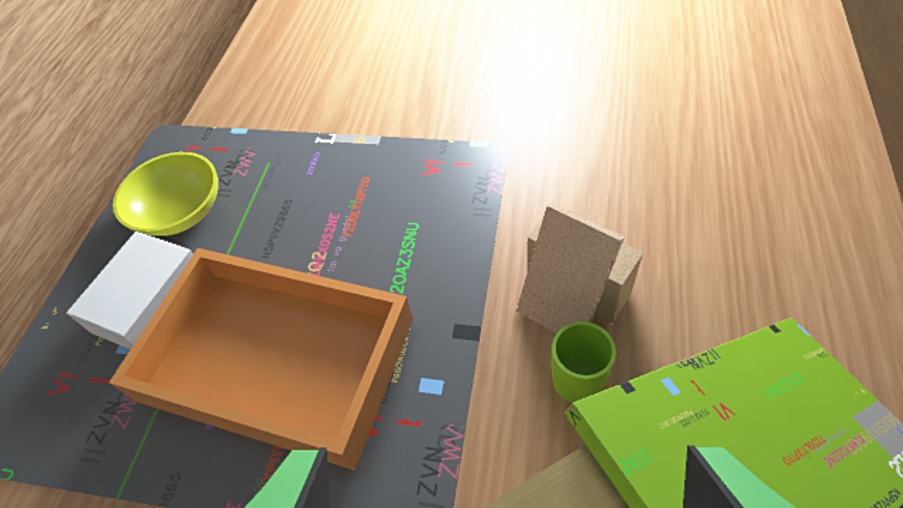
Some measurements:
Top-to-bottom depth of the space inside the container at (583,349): 4.9 cm
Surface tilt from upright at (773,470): 63 deg
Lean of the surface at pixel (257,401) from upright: 90 deg
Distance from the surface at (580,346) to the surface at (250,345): 25.4 cm
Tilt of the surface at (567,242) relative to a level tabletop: 66 deg
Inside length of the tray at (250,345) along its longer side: 17.0 cm
